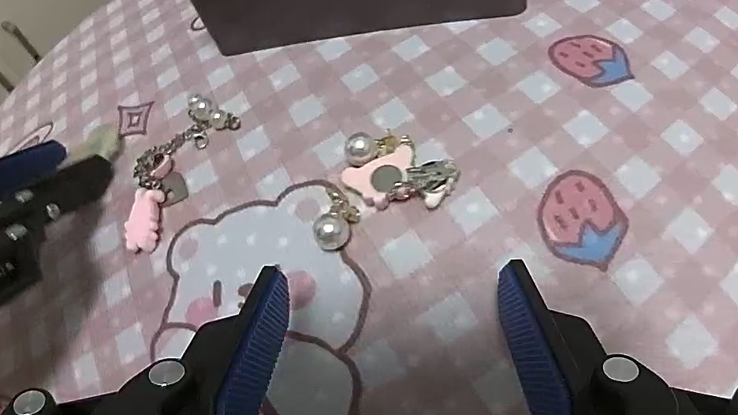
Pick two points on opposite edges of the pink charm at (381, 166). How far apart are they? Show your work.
Actual size: about 2.2 cm
Edges: (359, 194), (399, 145)
Size in the image = sqrt((399 - 359)^2 + (194 - 145)^2) = 63 px
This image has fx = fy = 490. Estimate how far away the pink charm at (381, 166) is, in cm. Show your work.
Depth = focal length * actual size / size in the image = 490 * 2.2 / 63 = 17.1 cm
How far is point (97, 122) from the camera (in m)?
0.217
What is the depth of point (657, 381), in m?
0.069
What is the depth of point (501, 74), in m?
0.175
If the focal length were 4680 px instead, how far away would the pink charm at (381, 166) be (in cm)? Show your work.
Depth = focal length * actual size / size in the image = 4680 * 2.2 / 63 = 163.4 cm
